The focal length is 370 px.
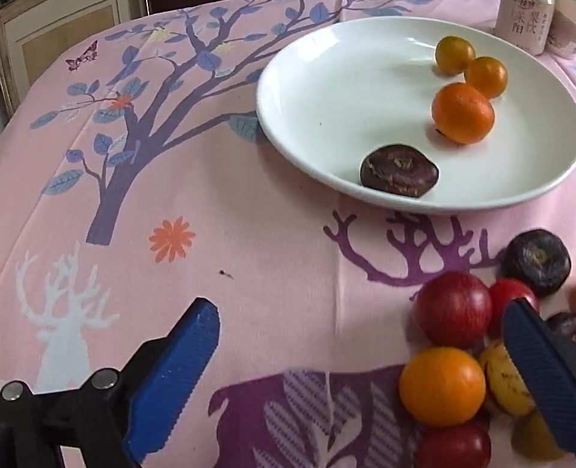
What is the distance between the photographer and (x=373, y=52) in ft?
1.046

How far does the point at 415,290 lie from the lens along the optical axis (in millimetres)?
189

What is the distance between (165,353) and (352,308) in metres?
0.122

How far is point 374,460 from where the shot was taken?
145mm

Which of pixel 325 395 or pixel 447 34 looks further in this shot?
pixel 447 34

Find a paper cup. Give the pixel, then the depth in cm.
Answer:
[575, 18], 26.6 cm

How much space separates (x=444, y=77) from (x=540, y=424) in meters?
0.291

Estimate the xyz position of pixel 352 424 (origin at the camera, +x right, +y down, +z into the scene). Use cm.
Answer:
(2.6, 9.1, 15.7)

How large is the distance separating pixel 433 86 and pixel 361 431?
0.908 feet

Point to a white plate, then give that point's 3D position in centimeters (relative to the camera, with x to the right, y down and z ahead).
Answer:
(340, 88), at (4.2, -12.3, 29.5)

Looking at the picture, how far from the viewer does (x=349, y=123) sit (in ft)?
0.882

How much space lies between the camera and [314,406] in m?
0.165

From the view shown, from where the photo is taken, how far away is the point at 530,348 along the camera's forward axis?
0.081 meters

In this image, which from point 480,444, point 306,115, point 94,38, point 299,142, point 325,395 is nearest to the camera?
point 480,444

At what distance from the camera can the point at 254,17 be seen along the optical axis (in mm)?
419

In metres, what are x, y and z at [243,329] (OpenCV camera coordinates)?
(-0.025, 0.051, 0.192)

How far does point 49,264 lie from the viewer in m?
0.232

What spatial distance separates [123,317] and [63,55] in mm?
509

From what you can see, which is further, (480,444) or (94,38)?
(94,38)

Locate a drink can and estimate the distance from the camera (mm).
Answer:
(524, 12), 282 mm
